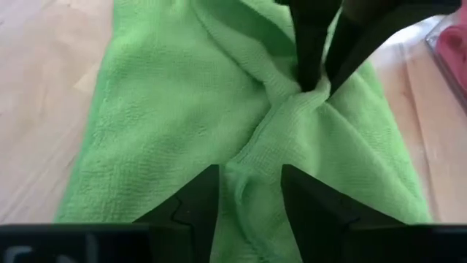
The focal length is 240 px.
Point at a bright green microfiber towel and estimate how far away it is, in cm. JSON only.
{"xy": [201, 104], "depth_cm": 13.5}
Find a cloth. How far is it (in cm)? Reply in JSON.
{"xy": [451, 43], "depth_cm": 24.1}
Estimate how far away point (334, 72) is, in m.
0.145
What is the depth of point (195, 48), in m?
0.154
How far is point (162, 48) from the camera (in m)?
0.146
